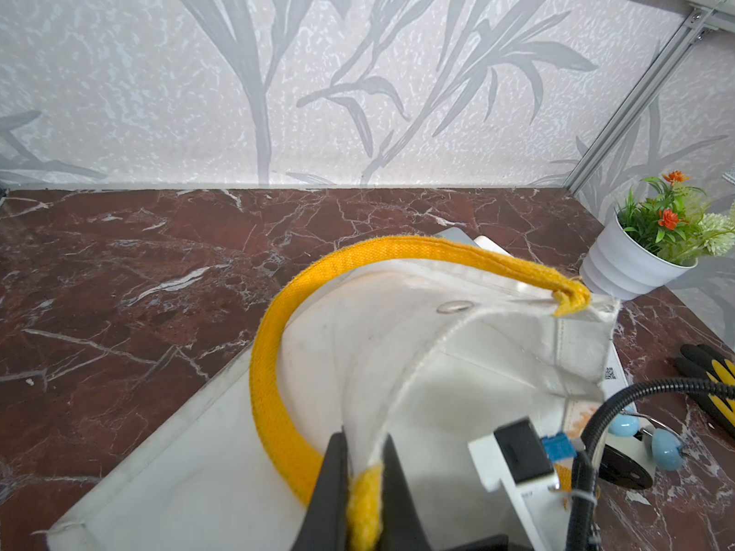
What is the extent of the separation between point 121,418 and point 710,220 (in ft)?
2.639

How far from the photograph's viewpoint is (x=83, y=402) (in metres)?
0.294

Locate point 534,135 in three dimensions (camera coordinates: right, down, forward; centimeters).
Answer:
(38.2, -30.1, 71.3)

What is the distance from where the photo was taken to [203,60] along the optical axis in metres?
0.426

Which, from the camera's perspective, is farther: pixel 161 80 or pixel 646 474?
pixel 161 80

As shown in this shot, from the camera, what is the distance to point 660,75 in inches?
25.85

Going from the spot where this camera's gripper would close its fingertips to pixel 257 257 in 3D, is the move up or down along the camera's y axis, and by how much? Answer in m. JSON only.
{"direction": "up", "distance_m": 0.074}

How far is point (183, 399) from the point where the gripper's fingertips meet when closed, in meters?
0.298

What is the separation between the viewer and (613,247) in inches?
20.25

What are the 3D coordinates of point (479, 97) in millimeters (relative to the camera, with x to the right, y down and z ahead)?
(218, -326, 603)

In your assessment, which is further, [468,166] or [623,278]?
[468,166]

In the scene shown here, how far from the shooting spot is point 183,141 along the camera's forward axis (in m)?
0.491

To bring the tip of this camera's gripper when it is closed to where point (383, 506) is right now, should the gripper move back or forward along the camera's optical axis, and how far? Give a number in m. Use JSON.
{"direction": "back", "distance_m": 0.025}

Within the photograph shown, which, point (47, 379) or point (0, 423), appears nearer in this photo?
point (0, 423)

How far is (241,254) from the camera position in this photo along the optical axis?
0.447 meters

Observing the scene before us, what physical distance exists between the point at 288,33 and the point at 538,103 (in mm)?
523

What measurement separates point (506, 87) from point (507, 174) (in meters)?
0.213

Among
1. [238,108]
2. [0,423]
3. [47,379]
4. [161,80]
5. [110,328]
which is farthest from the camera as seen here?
[238,108]

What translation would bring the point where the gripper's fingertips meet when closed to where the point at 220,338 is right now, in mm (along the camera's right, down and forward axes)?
(-174, 20, 268)

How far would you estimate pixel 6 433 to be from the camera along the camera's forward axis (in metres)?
0.267

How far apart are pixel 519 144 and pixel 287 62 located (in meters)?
0.540

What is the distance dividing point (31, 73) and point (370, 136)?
1.556ft

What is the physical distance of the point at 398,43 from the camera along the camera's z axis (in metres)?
0.490

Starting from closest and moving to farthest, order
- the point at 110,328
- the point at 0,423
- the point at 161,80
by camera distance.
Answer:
the point at 0,423 < the point at 110,328 < the point at 161,80

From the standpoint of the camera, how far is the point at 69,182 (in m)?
0.471

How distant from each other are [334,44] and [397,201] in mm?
265

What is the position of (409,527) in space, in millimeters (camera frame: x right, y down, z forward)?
(9, 49, 64)
